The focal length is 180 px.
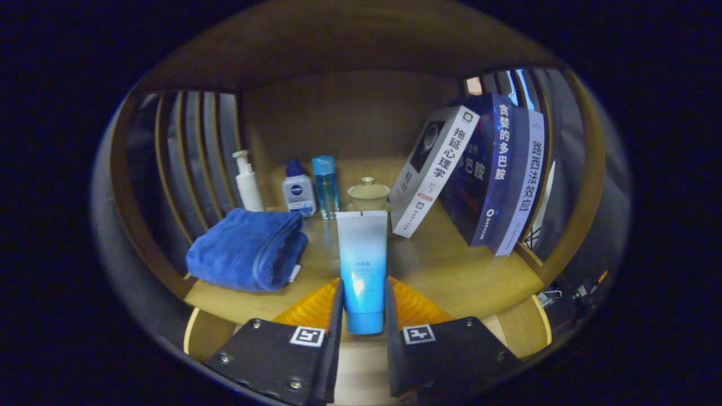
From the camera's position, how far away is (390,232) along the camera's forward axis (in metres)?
0.323

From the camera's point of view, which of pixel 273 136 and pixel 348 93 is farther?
pixel 273 136

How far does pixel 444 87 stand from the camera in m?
0.309

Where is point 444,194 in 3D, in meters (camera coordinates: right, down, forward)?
(0.179, -0.041, 0.393)

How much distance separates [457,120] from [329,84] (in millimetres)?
282

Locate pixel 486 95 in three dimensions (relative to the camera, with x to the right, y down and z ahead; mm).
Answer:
(161, -176, 156)

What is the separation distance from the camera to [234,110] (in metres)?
0.273

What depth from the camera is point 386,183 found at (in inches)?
16.96

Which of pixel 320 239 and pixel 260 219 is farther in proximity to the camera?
pixel 320 239

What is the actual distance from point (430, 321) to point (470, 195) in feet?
0.827

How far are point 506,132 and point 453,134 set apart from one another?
79 mm

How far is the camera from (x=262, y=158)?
373mm

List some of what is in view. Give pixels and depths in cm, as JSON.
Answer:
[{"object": "blue tube", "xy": [361, 265], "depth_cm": 13.5}, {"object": "wooden desk", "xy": [462, 276], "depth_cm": 21.0}, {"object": "lidded cup", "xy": [368, 195], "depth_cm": 33.0}]

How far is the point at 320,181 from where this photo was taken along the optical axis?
1.070 feet

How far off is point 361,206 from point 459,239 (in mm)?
188

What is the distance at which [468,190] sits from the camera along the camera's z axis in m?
0.270

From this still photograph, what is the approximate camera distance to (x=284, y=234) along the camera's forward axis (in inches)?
8.98

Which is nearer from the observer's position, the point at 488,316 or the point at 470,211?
the point at 488,316
